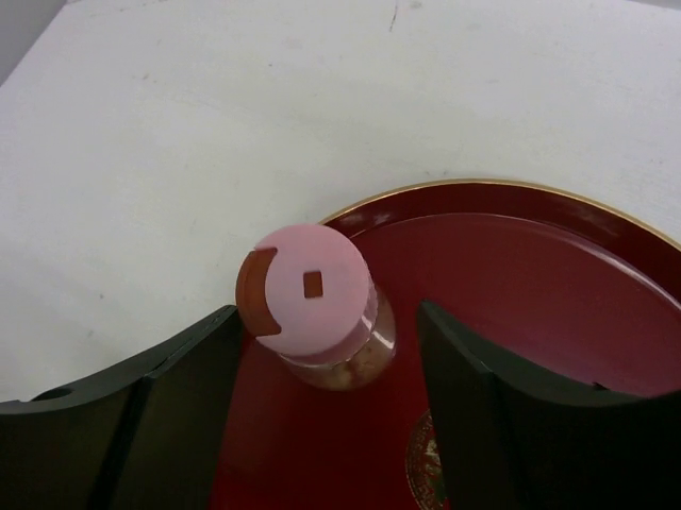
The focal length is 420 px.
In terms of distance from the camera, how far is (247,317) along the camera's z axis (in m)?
0.132

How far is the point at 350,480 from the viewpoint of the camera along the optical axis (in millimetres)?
217

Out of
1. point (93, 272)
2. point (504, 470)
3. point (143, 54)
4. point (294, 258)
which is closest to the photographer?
point (504, 470)

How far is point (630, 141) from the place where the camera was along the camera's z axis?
0.258 m

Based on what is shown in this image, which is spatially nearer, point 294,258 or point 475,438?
point 475,438

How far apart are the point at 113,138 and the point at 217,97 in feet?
0.283

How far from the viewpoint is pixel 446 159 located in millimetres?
272

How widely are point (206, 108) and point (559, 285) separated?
27.0cm

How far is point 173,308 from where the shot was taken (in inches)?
10.43

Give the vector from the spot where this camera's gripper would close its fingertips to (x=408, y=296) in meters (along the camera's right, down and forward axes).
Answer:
(0.043, 0.003, 0.094)

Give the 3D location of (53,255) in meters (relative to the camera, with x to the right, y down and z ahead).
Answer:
(-0.203, -0.002, 0.291)

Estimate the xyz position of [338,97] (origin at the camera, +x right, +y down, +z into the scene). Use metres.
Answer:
(-0.003, -0.116, 0.299)

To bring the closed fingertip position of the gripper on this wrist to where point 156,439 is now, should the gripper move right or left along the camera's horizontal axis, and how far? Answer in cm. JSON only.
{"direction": "left", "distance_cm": 3.2}

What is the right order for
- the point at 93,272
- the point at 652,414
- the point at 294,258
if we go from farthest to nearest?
1. the point at 93,272
2. the point at 294,258
3. the point at 652,414

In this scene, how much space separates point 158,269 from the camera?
0.276 meters

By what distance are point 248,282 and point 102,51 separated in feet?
1.081

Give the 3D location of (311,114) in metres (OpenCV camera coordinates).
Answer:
(-0.022, -0.103, 0.298)

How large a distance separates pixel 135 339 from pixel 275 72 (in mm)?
214

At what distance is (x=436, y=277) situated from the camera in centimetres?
24.4

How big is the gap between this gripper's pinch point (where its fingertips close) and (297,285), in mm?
21

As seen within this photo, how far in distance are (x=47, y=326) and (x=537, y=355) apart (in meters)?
0.305

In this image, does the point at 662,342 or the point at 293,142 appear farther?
the point at 293,142

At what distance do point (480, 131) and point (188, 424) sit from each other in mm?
250

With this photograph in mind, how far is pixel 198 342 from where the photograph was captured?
0.349 ft

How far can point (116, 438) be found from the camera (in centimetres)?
6.9

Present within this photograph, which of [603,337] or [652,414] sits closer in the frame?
[652,414]

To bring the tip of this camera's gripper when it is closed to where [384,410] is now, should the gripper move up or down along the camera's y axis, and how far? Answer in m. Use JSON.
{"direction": "down", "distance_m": 0.063}
